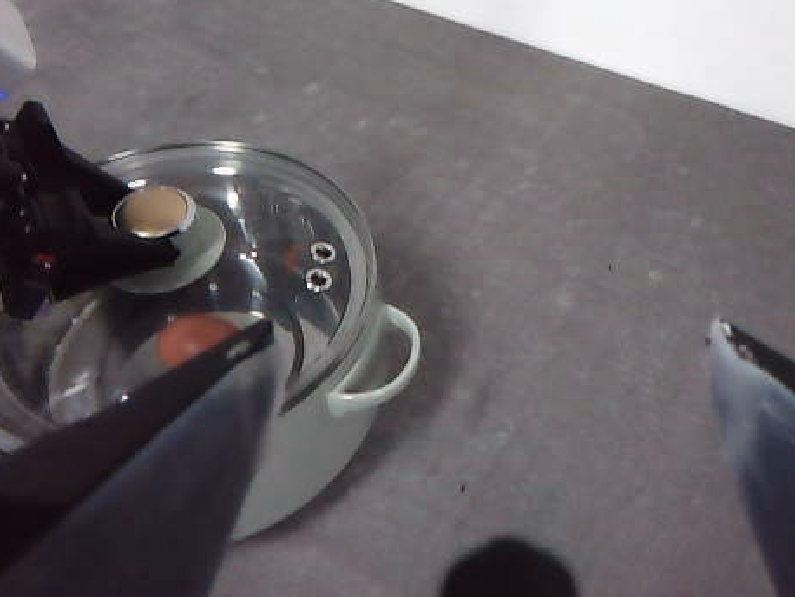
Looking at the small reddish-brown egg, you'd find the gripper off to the right in this shot.
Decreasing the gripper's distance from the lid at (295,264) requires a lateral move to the left.
